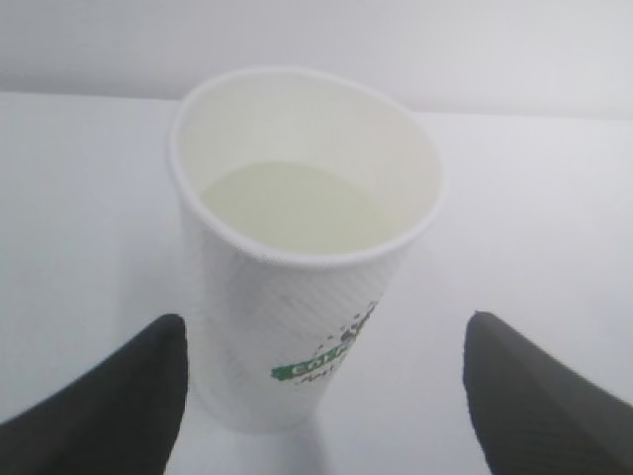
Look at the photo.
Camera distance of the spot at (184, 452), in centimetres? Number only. 17.2
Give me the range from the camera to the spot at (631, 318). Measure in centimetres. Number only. 27.3
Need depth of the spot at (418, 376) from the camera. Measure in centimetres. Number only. 21.4
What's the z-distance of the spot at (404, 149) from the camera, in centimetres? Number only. 15.3
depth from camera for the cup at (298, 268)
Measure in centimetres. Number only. 10.3
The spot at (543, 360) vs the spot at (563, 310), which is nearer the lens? spot at (543, 360)
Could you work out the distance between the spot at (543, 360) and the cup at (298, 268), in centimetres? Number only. 5.1
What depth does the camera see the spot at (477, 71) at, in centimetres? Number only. 44.8
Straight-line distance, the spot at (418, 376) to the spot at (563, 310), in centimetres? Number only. 10.5
